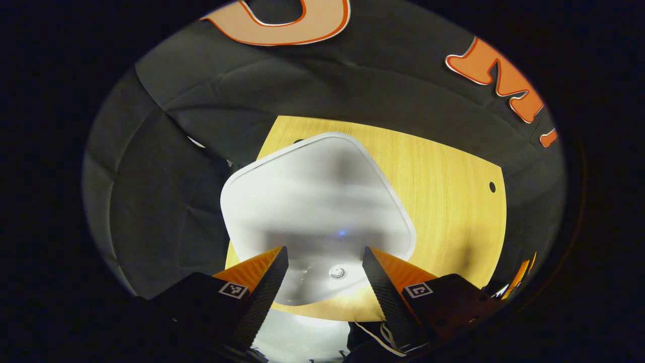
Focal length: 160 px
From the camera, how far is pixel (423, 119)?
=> 400 mm
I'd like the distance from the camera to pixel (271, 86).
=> 376 mm
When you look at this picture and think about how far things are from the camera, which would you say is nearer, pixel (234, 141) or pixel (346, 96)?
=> Pixel (346, 96)
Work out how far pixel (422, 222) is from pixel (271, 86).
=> 673 mm
